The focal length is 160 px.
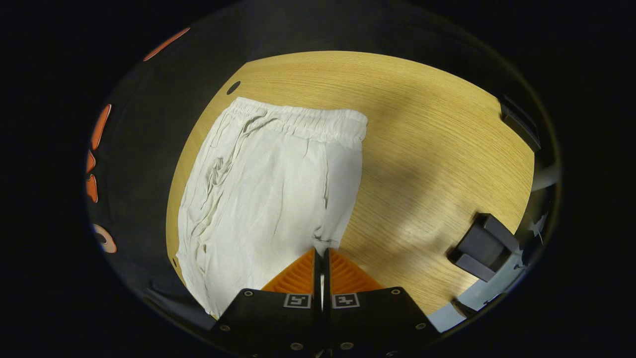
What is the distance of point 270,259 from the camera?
0.16m

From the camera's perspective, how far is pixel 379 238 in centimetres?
12.7

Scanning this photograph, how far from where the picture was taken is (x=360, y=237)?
0.441 feet

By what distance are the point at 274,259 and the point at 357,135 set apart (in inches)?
7.18

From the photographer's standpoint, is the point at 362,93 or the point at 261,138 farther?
the point at 261,138

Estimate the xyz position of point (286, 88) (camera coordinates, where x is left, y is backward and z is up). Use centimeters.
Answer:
(5.5, -22.4, 18.4)

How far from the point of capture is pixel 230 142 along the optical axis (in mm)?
243

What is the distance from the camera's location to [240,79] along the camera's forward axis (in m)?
0.34

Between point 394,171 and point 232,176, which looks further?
point 232,176

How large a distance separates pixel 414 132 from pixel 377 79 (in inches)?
4.09

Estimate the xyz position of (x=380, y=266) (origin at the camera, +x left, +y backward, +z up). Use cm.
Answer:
(-5.6, -12.0, -8.7)

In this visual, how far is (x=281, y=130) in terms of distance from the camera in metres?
0.20

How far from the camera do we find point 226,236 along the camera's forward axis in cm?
20.4

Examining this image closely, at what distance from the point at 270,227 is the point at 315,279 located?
101 mm

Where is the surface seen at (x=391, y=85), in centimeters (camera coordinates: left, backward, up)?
(-9.2, -15.1, 14.1)

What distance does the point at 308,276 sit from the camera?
0.305 feet

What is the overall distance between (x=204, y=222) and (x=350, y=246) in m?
0.27

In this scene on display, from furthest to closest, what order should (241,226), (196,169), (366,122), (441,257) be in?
(196,169) > (241,226) > (366,122) > (441,257)

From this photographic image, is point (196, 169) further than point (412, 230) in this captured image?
Yes

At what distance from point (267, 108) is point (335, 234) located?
23.0cm

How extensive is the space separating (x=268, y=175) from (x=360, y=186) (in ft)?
0.37

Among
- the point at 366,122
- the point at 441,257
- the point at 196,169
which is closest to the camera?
the point at 441,257

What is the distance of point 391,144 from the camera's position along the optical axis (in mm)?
140
